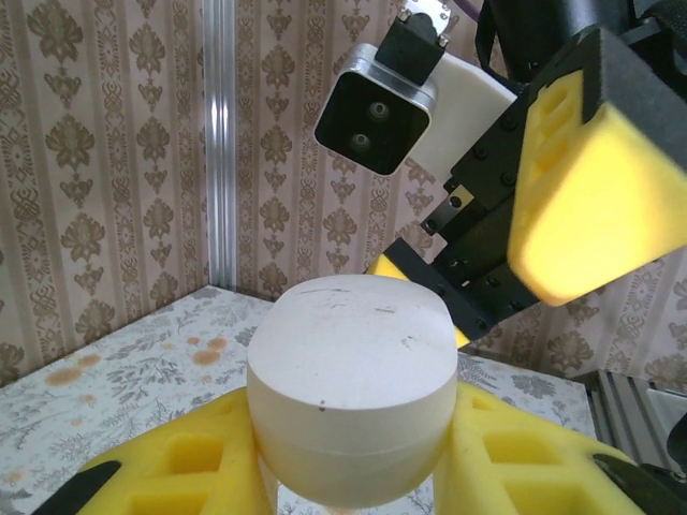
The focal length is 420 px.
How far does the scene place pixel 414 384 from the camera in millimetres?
65

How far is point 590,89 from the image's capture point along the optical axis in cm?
9.2

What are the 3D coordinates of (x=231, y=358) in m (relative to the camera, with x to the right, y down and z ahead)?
(-0.173, 0.151, 0.624)

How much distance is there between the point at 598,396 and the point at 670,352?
129 mm

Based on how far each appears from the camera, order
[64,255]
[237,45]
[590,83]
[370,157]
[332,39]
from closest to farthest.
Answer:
[590,83]
[370,157]
[64,255]
[332,39]
[237,45]

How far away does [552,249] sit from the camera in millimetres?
85

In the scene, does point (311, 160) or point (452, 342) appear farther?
point (311, 160)

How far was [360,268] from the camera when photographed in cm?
78.8

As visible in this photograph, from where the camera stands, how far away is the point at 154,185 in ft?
2.319

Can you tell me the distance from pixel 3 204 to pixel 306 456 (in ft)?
1.993

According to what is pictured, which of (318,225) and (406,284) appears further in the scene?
(318,225)

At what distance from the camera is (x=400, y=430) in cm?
6.3

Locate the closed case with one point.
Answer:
[349,402]

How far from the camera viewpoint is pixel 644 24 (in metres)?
0.197

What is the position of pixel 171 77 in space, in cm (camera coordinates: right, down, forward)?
(-29.5, -30.2, 69.5)

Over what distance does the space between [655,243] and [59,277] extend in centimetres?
68.5

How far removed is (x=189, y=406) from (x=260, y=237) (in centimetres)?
40.7

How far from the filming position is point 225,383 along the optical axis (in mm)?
567
